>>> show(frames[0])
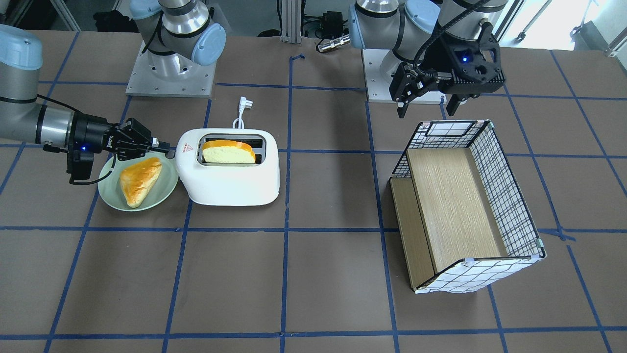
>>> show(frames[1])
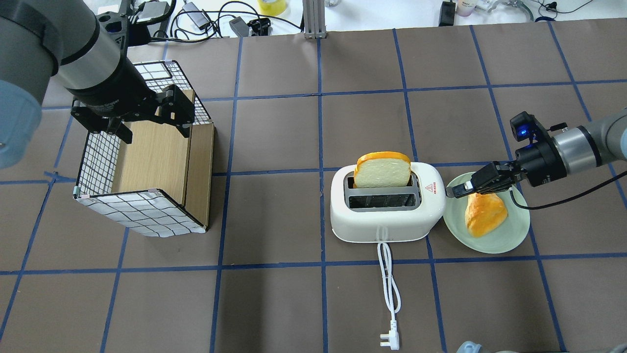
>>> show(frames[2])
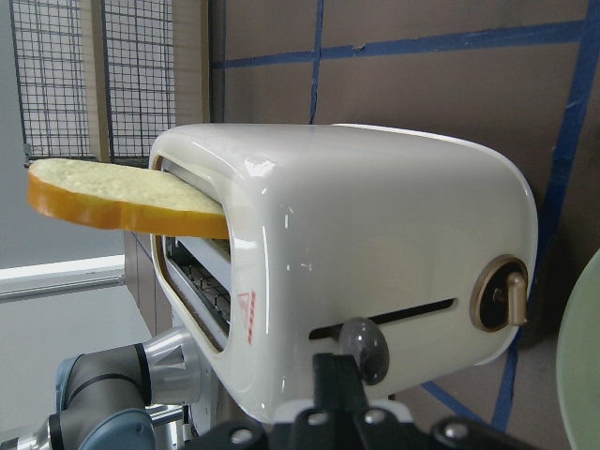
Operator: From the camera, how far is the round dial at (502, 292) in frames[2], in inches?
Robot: 8.1
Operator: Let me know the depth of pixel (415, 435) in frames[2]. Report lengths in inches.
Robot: 4.3
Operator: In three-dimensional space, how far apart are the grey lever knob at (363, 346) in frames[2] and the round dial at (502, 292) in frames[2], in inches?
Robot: 3.5
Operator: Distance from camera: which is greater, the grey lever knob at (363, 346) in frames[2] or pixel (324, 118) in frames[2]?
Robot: pixel (324, 118) in frames[2]
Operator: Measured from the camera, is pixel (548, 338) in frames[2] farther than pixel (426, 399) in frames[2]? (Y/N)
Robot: N
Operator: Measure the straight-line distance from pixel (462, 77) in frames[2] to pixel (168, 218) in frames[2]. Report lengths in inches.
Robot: 7.8
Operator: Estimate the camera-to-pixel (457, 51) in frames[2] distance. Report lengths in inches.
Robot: 10.7
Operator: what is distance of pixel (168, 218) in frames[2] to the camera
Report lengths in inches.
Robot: 7.7
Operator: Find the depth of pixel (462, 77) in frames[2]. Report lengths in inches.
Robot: 10.7
